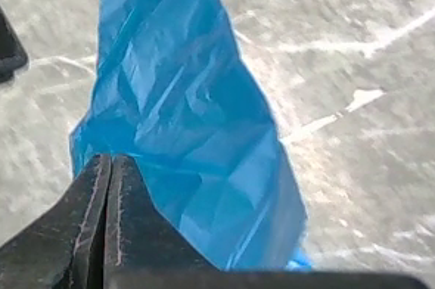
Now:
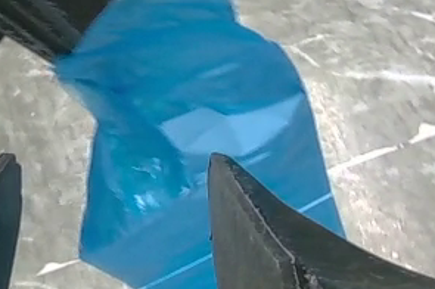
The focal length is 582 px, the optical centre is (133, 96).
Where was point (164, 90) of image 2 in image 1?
moved
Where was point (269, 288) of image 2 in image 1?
on the gripper
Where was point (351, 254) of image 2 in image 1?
on the gripper
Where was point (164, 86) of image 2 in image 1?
moved
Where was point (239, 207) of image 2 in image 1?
on the gripper
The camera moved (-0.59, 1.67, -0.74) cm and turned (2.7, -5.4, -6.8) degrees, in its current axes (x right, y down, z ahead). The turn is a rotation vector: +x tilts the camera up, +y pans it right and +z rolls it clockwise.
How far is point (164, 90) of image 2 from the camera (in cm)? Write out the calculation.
In image 1: it moved, so can't triangulate
Estimated depth ~ 16.3 cm
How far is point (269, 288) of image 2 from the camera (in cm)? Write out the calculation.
In image 1: it moves with the camera, so can't triangulate
Estimated depth ~ 8.1 cm
